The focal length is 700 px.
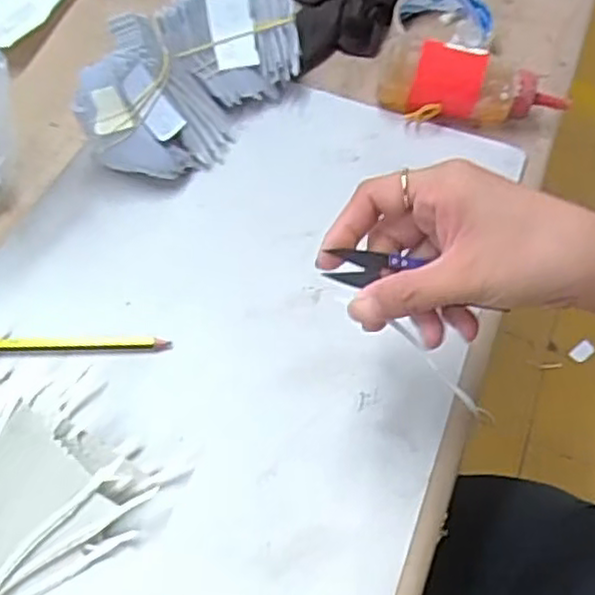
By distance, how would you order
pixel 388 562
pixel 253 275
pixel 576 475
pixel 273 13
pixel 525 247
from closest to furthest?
pixel 525 247 < pixel 388 562 < pixel 253 275 < pixel 273 13 < pixel 576 475

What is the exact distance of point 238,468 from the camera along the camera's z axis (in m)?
0.39

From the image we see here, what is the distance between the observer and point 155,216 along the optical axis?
0.48m

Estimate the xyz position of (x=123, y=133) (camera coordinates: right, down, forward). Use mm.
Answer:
(-114, -108, 454)

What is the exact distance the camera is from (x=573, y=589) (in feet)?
1.30

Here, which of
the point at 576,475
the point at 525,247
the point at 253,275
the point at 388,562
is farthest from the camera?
the point at 576,475

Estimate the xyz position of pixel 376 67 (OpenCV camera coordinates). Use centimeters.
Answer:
(6.4, -18.7, 57.6)

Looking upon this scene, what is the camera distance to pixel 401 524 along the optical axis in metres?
0.38

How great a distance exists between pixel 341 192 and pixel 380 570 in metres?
0.26

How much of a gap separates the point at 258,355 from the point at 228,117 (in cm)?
19.5

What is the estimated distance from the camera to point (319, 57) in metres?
0.58

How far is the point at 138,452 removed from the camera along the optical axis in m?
0.38

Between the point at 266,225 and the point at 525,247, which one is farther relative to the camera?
the point at 266,225

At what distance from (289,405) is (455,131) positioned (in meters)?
0.26

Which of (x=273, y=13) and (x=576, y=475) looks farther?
(x=576, y=475)

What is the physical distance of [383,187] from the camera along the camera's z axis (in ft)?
1.10

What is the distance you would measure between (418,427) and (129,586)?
0.587 ft

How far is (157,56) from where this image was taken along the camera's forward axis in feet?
1.58

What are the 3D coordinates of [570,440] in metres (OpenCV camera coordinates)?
(0.479, 0.252, 1.266)

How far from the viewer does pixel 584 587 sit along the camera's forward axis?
0.40 m

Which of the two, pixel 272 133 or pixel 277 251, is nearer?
pixel 277 251

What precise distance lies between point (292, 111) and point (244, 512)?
1.003 feet

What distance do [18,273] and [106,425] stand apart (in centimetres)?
12.4
